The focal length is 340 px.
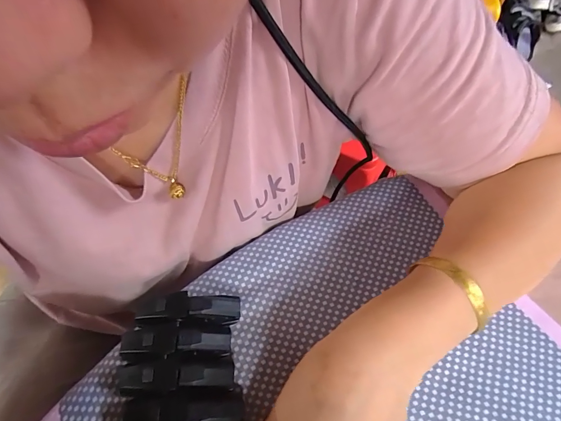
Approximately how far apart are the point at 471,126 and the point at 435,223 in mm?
89

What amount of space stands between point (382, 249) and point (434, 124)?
0.327ft

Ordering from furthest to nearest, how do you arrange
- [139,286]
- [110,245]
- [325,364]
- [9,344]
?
[9,344], [139,286], [110,245], [325,364]

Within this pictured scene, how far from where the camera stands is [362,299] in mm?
250

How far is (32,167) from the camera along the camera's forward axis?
194 mm

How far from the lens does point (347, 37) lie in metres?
0.195

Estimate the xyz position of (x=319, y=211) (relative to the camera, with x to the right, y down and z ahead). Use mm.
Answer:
(33, 2, 293)

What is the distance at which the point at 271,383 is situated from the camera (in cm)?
22.0

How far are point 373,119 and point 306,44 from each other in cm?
6.3

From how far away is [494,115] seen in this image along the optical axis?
218 mm

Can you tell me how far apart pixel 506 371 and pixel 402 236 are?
0.116 metres

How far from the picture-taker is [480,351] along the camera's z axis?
22.9cm

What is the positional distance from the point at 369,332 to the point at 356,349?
0.012 meters

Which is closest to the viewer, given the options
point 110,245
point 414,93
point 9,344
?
point 414,93

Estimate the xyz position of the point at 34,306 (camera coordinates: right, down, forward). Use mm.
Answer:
(-260, 102, 360)

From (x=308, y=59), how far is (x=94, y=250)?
0.594ft

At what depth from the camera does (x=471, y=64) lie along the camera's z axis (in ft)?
0.683

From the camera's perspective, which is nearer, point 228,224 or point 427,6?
point 427,6

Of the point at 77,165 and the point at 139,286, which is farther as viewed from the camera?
the point at 139,286

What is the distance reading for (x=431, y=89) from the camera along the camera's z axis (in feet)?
0.694

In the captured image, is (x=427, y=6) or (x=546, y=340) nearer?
(x=427, y=6)

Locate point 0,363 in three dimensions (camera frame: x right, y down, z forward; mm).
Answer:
(-255, 140, 306)

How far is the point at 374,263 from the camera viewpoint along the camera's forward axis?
0.871ft
